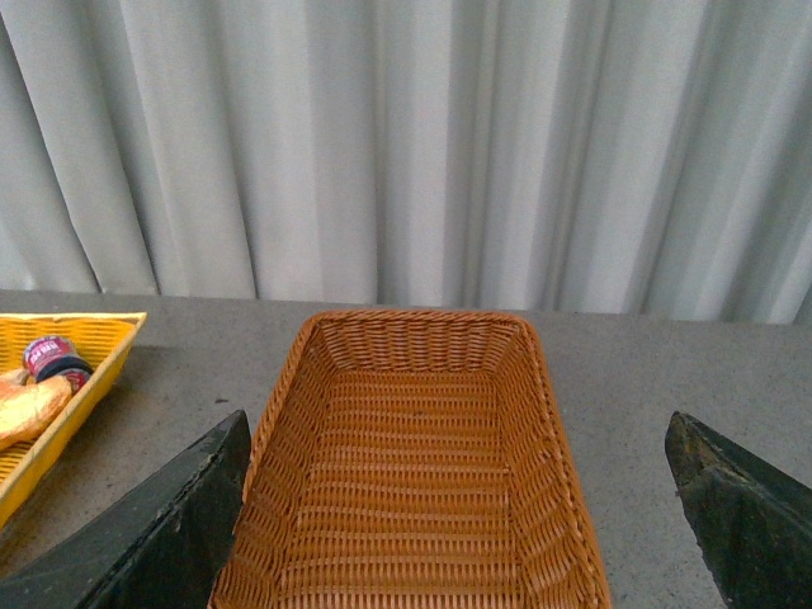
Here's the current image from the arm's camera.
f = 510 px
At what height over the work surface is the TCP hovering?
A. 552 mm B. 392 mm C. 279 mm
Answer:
C
